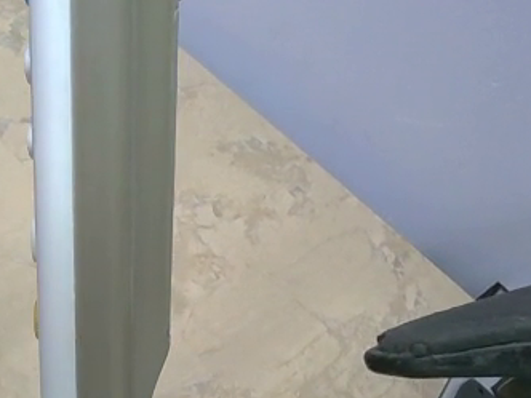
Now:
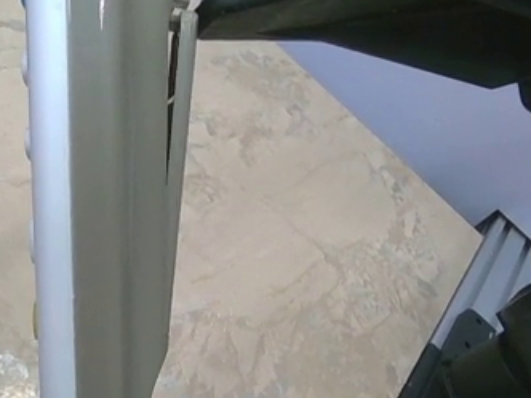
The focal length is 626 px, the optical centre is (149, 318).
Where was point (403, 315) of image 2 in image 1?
[406, 386]
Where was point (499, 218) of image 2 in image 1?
[500, 290]
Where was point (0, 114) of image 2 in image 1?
[22, 201]
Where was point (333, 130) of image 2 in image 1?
[334, 209]
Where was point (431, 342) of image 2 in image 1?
out of view
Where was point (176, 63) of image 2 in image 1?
moved
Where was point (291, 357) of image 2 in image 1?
out of view
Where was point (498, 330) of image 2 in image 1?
out of view
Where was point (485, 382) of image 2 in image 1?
out of view
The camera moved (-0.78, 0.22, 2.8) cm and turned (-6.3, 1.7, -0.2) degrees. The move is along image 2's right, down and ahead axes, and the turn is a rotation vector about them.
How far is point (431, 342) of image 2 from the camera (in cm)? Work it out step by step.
Match in image 1: out of view, so can't triangulate
Depth by eye ≈ 54.3 cm
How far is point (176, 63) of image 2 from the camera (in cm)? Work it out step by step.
Match in image 1: it moved, so can't triangulate
Depth by eye ≈ 10.3 cm
